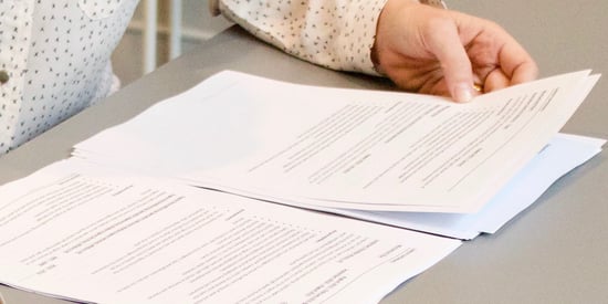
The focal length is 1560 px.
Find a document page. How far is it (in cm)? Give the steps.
Position in the image: (345, 142)
Opposite edges: (80, 146), (566, 119)
Apparent size = sqrt((566 - 80)**2 + (146 - 119)**2) = 487 px
Real size ~ 29.0 cm
Depth = focal length * real size / apparent size = 1560 * 29.0 / 487 = 92.9 cm
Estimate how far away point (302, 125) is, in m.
0.96
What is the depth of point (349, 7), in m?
1.08
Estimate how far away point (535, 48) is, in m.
1.09
